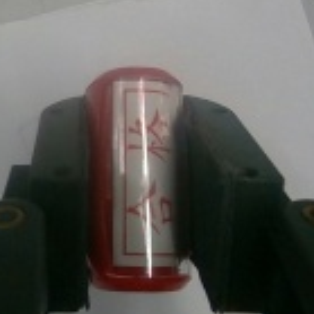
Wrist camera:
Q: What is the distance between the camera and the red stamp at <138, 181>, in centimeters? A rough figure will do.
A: Approx. 10 centimeters
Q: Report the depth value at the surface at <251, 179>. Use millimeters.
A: Approx. 78 millimeters
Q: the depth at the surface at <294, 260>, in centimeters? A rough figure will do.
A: Approx. 7 centimeters
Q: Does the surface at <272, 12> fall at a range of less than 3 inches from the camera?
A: No
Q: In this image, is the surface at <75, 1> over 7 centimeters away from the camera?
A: Yes
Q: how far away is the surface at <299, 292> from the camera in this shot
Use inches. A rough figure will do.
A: Approx. 3 inches
